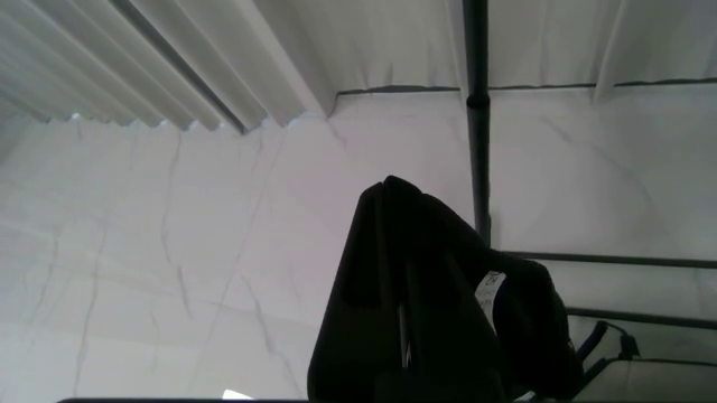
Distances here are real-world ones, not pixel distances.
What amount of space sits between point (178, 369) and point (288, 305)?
42.4cm

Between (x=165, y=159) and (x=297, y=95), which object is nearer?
(x=297, y=95)

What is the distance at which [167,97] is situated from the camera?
154.1 cm

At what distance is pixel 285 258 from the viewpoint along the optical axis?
124.5cm

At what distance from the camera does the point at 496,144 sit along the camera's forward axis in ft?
3.921

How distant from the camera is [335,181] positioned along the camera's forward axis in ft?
4.352

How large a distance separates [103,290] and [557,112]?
70.47 inches

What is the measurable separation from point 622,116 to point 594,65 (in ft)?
0.591

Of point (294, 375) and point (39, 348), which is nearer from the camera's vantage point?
point (294, 375)

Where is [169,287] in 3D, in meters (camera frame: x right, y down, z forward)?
(-0.685, 0.305, 1.333)

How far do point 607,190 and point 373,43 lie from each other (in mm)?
869

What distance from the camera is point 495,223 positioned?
1079 millimetres

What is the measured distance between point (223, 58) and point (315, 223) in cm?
63.7

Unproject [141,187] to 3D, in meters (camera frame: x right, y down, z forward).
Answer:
(-0.956, -0.076, 1.615)

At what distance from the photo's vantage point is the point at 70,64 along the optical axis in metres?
1.474

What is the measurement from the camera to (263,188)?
4.621ft

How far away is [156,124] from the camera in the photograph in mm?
1766

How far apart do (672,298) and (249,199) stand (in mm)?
1315

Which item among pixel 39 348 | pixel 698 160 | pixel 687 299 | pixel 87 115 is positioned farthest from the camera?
pixel 87 115

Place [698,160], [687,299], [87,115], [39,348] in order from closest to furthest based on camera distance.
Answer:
1. [687,299]
2. [698,160]
3. [39,348]
4. [87,115]

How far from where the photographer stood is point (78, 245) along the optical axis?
1.581 metres

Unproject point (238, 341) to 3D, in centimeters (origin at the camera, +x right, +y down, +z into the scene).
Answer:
(-37.6, 44.1, 116.0)

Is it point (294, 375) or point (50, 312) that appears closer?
point (294, 375)
